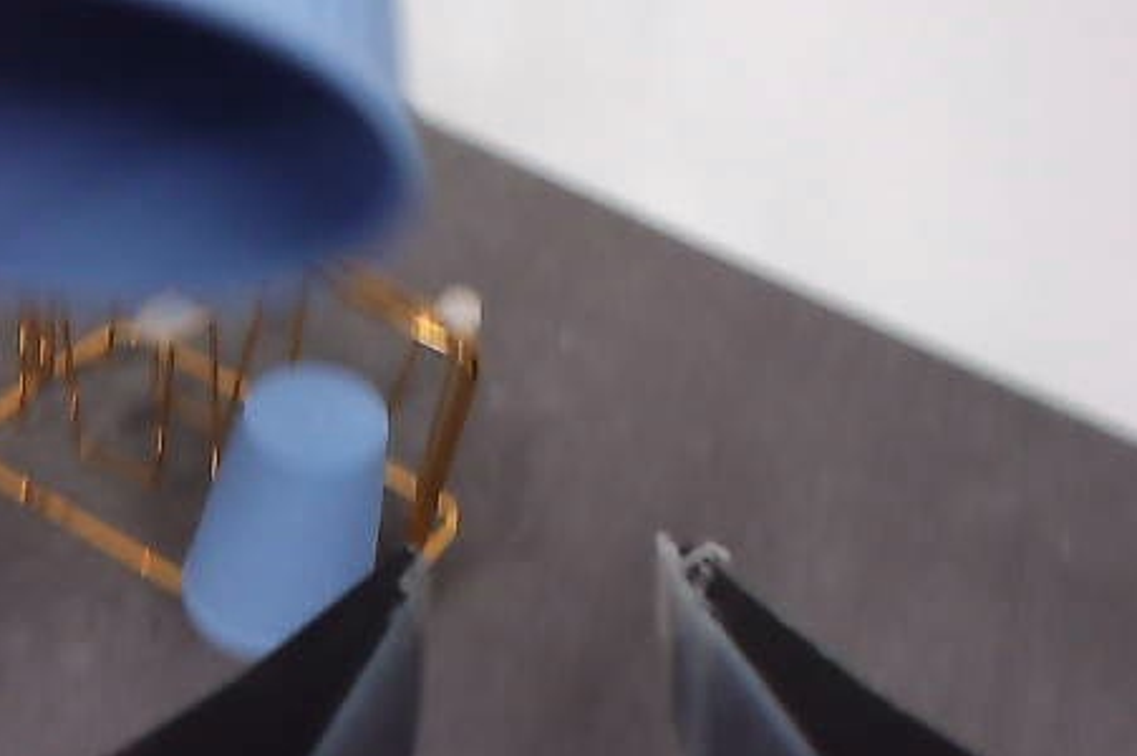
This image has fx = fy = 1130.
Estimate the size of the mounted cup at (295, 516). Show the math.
Actual span ≈ 12.8 cm
Endpoints: (245, 655), (348, 370)
Span in pixels = √((348 - 245)² + (655 - 370)²) = 303 px
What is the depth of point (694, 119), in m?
0.849
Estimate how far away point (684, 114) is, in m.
0.850
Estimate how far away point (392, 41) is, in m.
0.133
